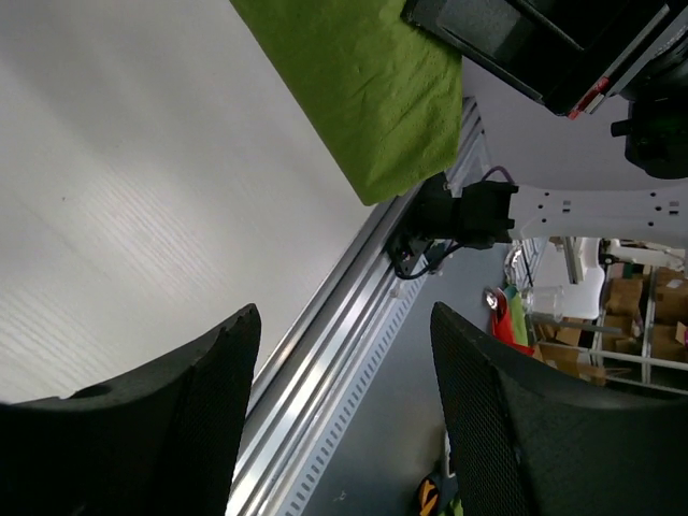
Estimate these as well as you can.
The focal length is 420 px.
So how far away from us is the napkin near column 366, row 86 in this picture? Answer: I'd say 0.15m.
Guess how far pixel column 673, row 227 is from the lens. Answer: Close to 0.44m.
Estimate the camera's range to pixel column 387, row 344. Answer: Looks like 0.60m.
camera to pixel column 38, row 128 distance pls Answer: 0.27m.
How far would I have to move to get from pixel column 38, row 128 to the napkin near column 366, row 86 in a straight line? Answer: About 0.24m, straight-line.
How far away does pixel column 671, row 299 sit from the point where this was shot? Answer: 3.78m, roughly.
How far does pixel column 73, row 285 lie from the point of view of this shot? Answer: It's roughly 0.29m from the lens.
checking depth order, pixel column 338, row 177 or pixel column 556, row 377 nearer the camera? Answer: Looks like pixel column 556, row 377.
